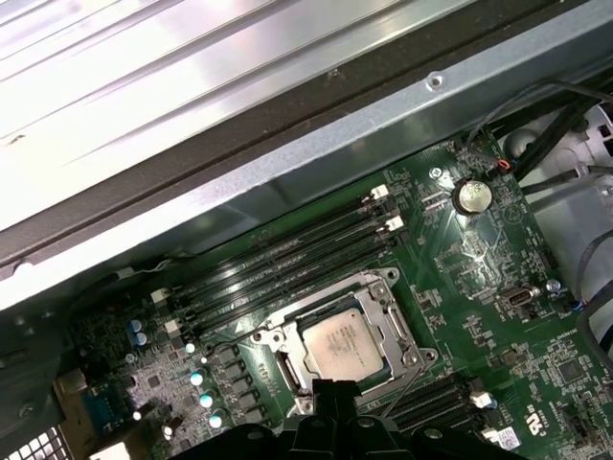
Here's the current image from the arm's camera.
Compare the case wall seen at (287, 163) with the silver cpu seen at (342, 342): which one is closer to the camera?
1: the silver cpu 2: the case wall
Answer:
2
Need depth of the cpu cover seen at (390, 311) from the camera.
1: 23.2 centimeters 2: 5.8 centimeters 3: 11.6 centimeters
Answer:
1
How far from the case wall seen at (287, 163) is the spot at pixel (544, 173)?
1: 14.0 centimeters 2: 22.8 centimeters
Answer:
2
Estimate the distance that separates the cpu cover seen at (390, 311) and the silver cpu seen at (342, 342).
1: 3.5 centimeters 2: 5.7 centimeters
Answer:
1
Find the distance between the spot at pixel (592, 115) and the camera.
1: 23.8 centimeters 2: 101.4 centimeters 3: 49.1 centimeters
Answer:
1
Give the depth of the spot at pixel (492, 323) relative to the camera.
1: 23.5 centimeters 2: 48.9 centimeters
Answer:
1
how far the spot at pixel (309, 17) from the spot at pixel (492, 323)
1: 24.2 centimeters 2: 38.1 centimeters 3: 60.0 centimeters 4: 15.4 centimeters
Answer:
1
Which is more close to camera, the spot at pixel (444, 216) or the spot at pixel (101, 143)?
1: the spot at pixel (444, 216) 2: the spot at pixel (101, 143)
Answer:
1
